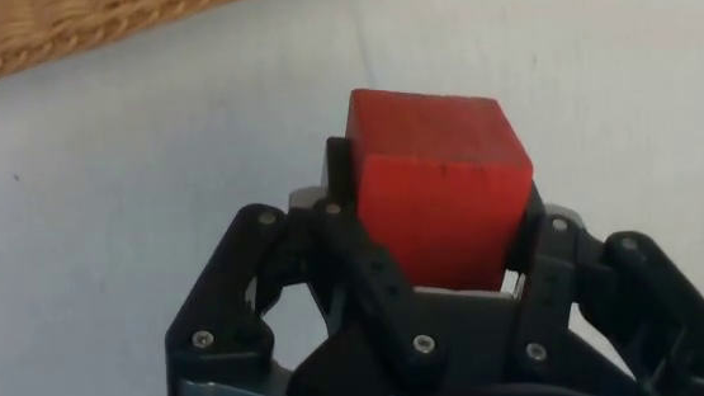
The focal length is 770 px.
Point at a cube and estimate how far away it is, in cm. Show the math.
Pixel: (440, 191)
Endpoints: (357, 186), (529, 198)
Size in the image = sqrt((529 - 357)^2 + (198 - 186)^2) = 172 px
Real size: about 4.2 cm
Depth = focal length * real size / size in the image = 770 * 4.2 / 172 = 18.8 cm
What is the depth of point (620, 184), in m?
0.501
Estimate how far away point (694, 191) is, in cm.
51.2
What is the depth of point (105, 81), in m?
0.413
